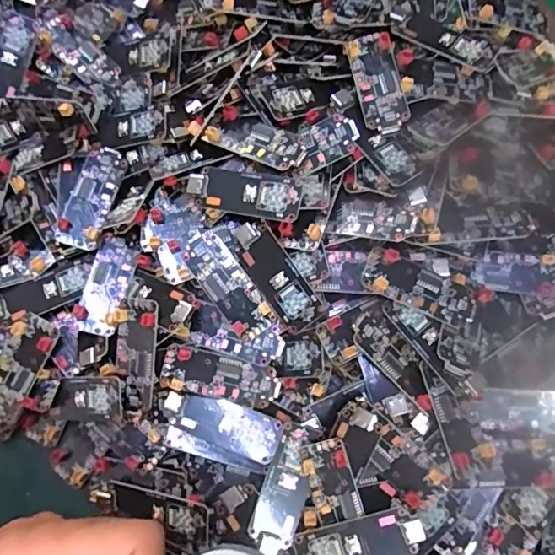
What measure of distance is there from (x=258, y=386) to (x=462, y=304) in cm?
9.5

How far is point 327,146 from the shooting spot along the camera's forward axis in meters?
0.220

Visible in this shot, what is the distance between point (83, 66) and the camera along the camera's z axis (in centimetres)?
26.6

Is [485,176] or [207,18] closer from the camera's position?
[485,176]

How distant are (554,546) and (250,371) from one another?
0.148m

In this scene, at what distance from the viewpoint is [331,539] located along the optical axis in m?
0.207

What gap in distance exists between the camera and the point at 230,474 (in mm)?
218

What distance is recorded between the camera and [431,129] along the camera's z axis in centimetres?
21.6

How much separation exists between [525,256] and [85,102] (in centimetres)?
22.3

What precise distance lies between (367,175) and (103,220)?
123mm

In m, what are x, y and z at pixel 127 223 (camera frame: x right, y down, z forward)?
(-0.071, -0.025, 0.240)

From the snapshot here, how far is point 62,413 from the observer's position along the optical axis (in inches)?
9.16

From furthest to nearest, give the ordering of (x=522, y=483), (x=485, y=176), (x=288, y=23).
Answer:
(x=288, y=23), (x=485, y=176), (x=522, y=483)

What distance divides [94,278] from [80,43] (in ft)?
0.429

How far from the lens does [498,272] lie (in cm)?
24.0

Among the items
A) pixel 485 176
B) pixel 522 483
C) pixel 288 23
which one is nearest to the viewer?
pixel 522 483

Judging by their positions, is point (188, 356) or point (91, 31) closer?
point (188, 356)

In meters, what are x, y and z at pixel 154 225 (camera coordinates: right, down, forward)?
(-0.057, -0.024, 0.235)

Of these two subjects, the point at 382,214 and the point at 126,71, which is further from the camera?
the point at 126,71

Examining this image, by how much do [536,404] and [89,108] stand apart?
24.5cm

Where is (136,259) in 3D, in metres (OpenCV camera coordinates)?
(-0.066, -0.008, 0.237)

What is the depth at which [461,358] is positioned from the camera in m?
0.211

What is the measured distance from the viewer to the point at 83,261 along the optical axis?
0.777 feet
